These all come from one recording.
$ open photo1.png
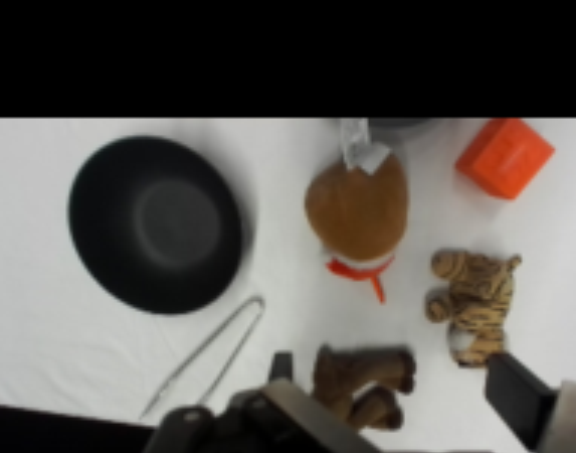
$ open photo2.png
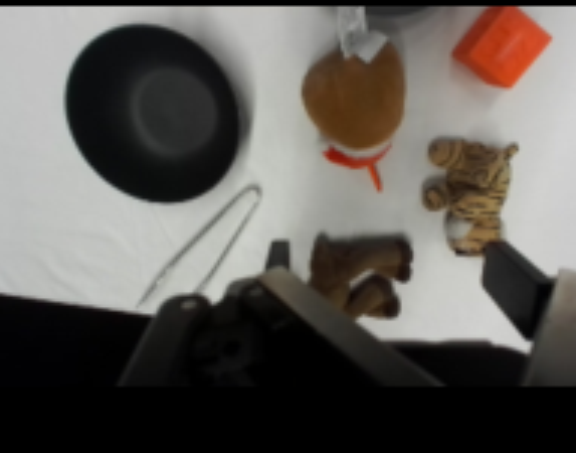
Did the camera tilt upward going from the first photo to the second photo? No.
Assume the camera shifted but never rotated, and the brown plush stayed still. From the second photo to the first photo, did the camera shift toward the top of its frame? Yes.
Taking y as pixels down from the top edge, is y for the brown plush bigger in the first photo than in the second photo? Yes.
